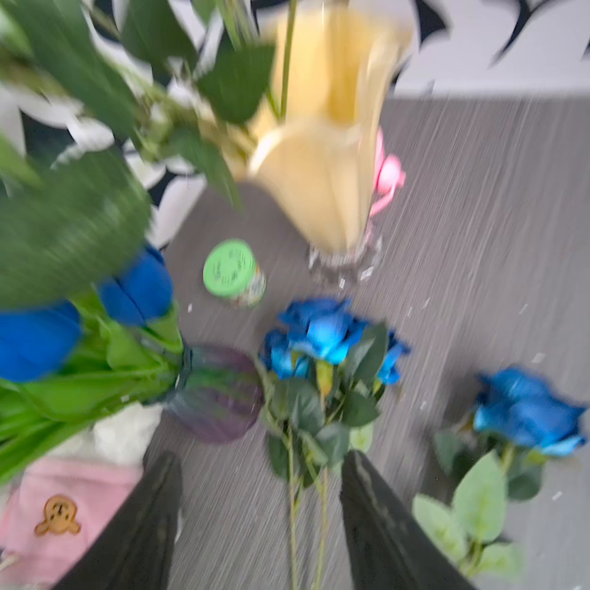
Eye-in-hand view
the green-lidded jar at pixel [232, 266] L/R of the gripper	left
the purple vase at pixel [217, 394] forward offset from the jaw tips along the approach axis (mm)	166
the purple vase at pixel [217, 394] lateral position vs fingertips (mm; use signs: + is right)	-34
axial distance tip to the green-lidded jar at pixel [232, 266] (mm)	303
